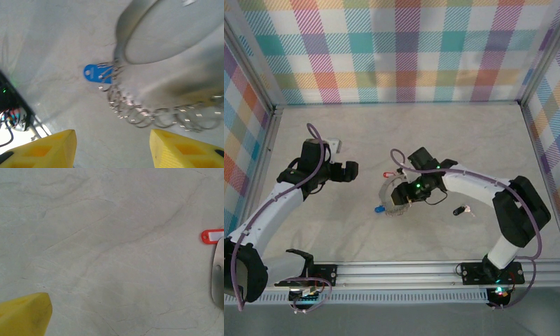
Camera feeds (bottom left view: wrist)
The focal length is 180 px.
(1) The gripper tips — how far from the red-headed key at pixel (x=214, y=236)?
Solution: 22.1 centimetres
